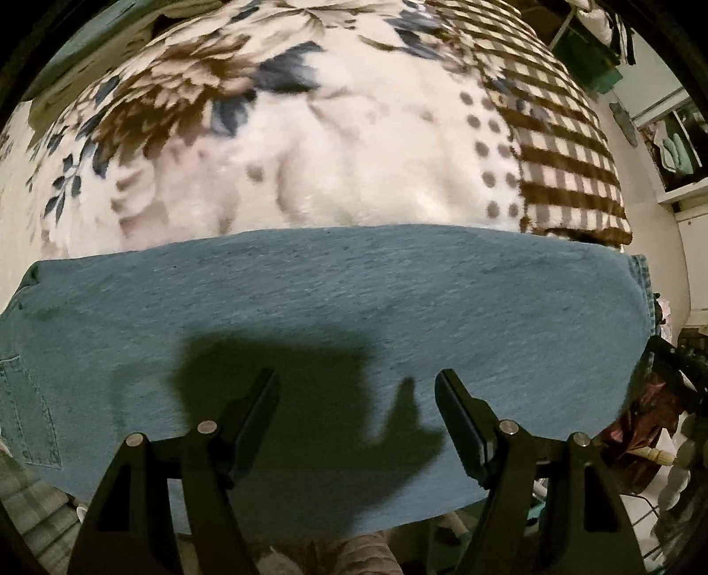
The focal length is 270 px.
[request] Is point <202, 164> nearer to the point the photo was taken from than point <459, 158>? Answer yes or no.
[reply] Yes
[request] How far is point <161, 193> from point <429, 197>, in cm?
[reply] About 19 cm
[request] i need the depth for point <429, 197>
In cm, please.
[reply] About 18 cm
[request] How far is point <311, 213> from where the picture was taken, in cm?
[reply] About 16 cm
